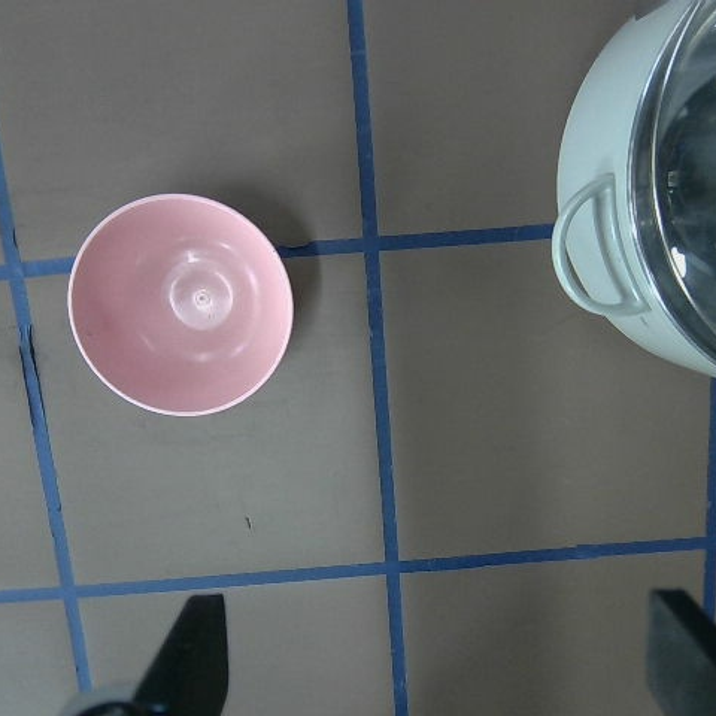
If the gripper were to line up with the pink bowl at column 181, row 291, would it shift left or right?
left
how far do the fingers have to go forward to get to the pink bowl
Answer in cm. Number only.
30.9
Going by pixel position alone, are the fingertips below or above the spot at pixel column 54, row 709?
above
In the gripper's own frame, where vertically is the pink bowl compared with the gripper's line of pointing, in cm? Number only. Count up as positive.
7.1
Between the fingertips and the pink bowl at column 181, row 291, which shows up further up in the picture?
the pink bowl at column 181, row 291
